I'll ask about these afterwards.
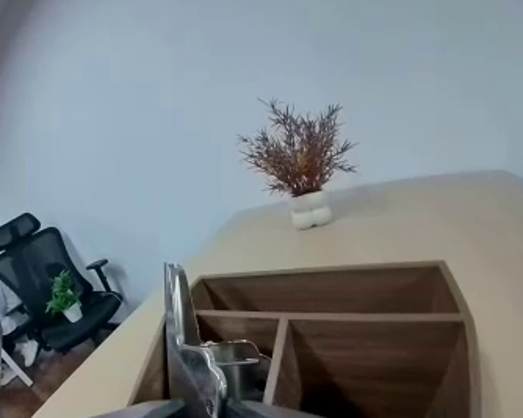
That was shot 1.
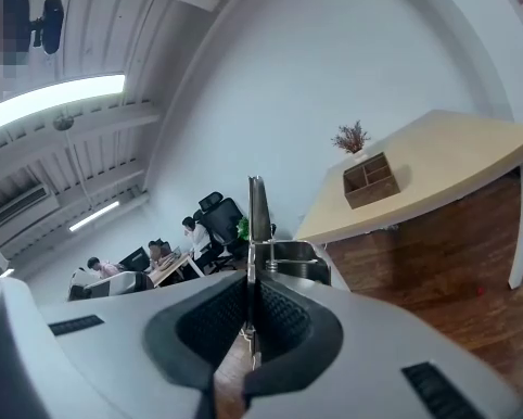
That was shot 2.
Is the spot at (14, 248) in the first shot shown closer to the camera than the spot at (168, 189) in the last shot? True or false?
true

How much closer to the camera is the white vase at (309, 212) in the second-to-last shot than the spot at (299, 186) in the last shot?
107.5cm

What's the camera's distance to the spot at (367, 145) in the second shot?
112.4cm

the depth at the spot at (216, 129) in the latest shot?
172.9cm

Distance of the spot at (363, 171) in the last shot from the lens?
56.3cm

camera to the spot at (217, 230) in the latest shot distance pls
188.8cm

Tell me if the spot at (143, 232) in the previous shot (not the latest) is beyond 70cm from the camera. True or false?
true

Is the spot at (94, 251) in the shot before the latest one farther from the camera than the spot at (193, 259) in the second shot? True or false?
false

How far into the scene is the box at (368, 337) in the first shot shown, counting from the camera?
11.3cm

